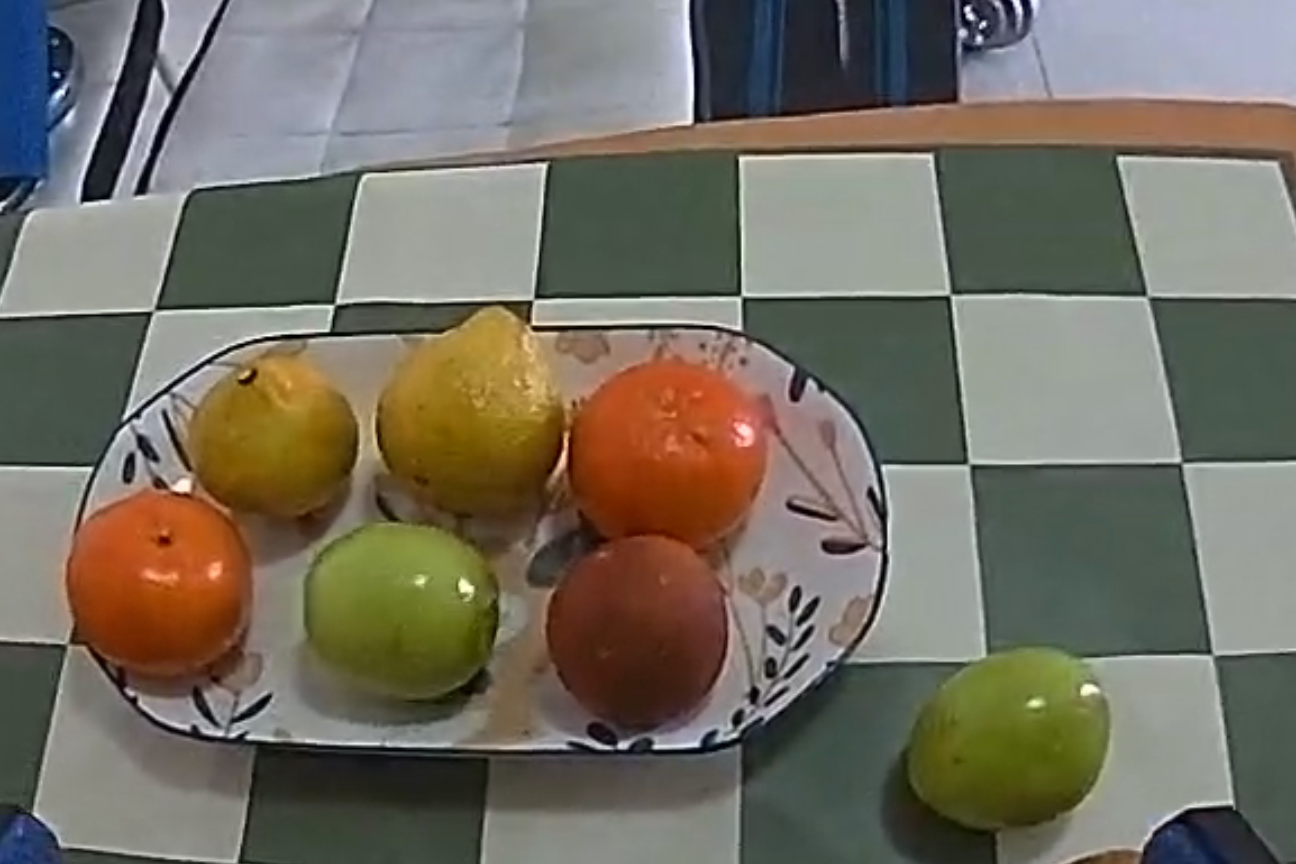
> Which way, left or right, should the green apple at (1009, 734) be dragged across the image to reach the smaller lemon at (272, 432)?
Left
> which way does the green apple move in the image to get to the smaller lemon, up or down?
Up
> Does the smaller lemon have a width smaller than 8 cm? Reply YES or NO.
YES
